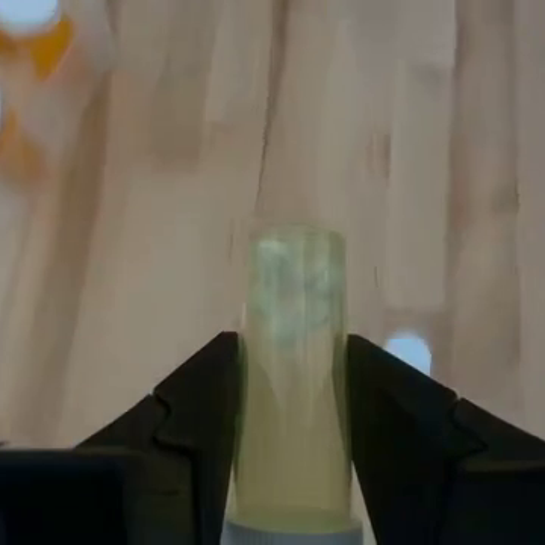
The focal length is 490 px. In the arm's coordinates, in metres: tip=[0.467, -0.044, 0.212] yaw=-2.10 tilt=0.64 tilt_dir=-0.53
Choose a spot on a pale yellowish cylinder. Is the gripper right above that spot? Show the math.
Pale yellowish cylinder: pixel (295, 388)
Going straight down, the gripper lands at: (297, 362)
Error right in the image: about -0.002 m
Error up in the image: about -0.007 m
Image right, in the arm's axes = (cos(yaw), sin(yaw)) = (cos(-2.10), sin(-2.10)) = (-0.505, -0.863)
Image up, in the arm's axes = (-sin(yaw), cos(yaw)) = (0.863, -0.505)
Move = error right * image right + error up * image up = -0.002 * (-0.505, -0.863) + (-0.007) * (0.863, -0.505) = (-0.005, 0.005) m
Goal = tip + move = (0.467, -0.044) + (-0.005, 0.005) = (0.462, -0.039) m
Distance to move = sqrt((-0.005)^2 + 0.005^2) = 0.007 m
Lined up (within 0.02 m)? 0.007 < 0.02, so yes
